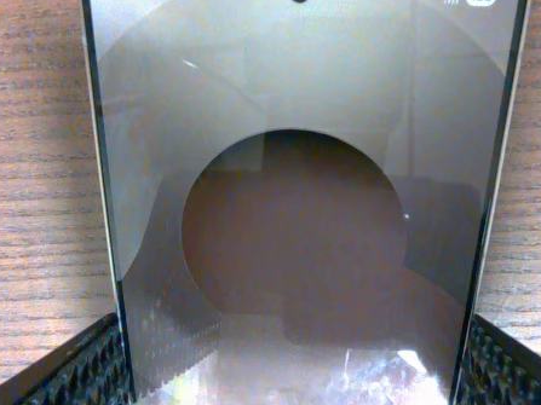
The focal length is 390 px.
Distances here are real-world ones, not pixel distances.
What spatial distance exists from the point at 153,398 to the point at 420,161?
0.263 feet

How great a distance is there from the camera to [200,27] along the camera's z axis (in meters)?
0.07

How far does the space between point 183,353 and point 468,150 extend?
2.95 inches

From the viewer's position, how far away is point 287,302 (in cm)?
8.6

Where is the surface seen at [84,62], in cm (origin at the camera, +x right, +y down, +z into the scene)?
(-3.7, -2.8, 8.1)

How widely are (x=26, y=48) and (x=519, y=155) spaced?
10.4cm

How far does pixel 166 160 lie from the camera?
0.08 meters

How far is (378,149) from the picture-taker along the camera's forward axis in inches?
2.90

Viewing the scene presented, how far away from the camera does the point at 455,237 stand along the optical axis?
0.08 meters

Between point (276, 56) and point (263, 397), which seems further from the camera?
point (263, 397)

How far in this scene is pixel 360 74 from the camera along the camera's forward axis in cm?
6.9

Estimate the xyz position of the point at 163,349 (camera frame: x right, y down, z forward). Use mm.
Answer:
(-24, 33, 91)

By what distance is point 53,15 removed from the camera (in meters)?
0.08

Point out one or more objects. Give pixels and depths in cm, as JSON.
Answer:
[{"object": "phone", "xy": [299, 161], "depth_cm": 7.6}]

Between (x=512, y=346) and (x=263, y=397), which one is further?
(x=263, y=397)

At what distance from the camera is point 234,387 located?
93mm
